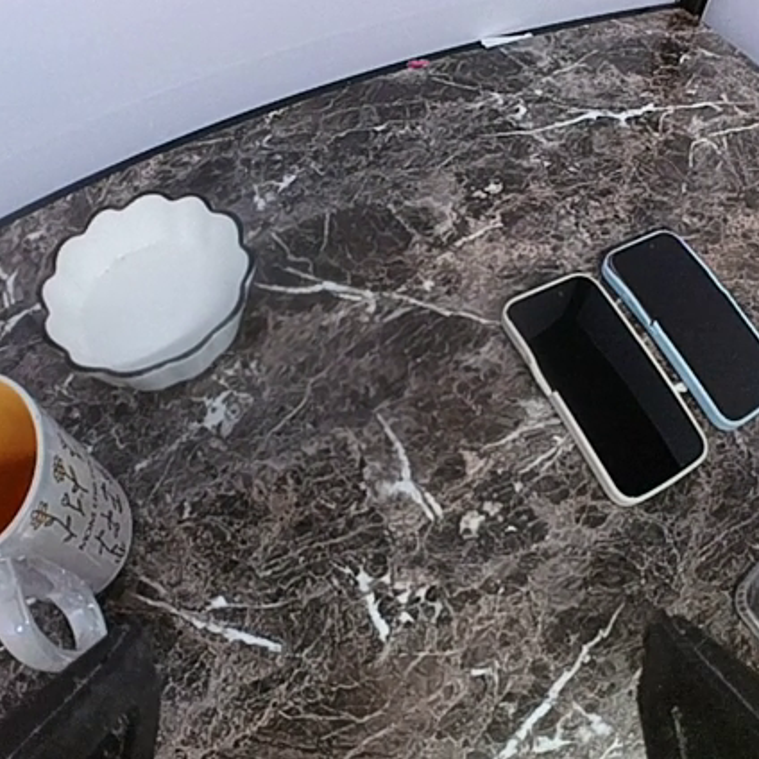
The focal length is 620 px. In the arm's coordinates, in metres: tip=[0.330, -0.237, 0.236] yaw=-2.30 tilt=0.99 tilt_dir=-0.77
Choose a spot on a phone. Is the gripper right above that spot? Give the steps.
Phone: at (622, 409)
Where the gripper would land: (377, 682)
Gap right in the picture ≈ 0.149 m
Gap up in the picture ≈ 0.149 m
Picture right, in the arm's axes = (cos(yaw), sin(yaw)) = (cos(-2.30), sin(-2.30)) = (-0.666, -0.746)
Picture up, in the arm's axes = (-sin(yaw), cos(yaw)) = (0.746, -0.666)
Move = gap right × picture right + gap up × picture up = 0.149 × (-0.666, -0.746) + 0.149 × (0.746, -0.666) = (0.012, -0.210) m
New position = tip + move = (0.330, -0.237) + (0.012, -0.210) = (0.342, -0.447) m
Distance to move = √(0.012² + (-0.210)²) = 0.210 m
Lined up (within 0.02 m)? 0.210 ≥ 0.02, so no
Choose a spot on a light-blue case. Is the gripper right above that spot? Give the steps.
Light-blue case: at (613, 281)
Where the gripper would land: (377, 682)
Gap right in the picture ≈ 0.166 m
Gap up in the picture ≈ 0.248 m
Picture right, in the arm's axes = (cos(yaw), sin(yaw)) = (cos(-2.30), sin(-2.30)) = (-0.666, -0.746)
Picture up, in the arm's axes = (-sin(yaw), cos(yaw)) = (0.746, -0.666)
Move = gap right × picture right + gap up × picture up = 0.166 × (-0.666, -0.746) + 0.248 × (0.746, -0.666) = (0.074, -0.289) m
New position = tip + move = (0.330, -0.237) + (0.074, -0.289) = (0.404, -0.526) m
Distance to move = √(0.074² + (-0.289)²) = 0.298 m
Lined up (within 0.02 m)? 0.298 ≥ 0.02, so no
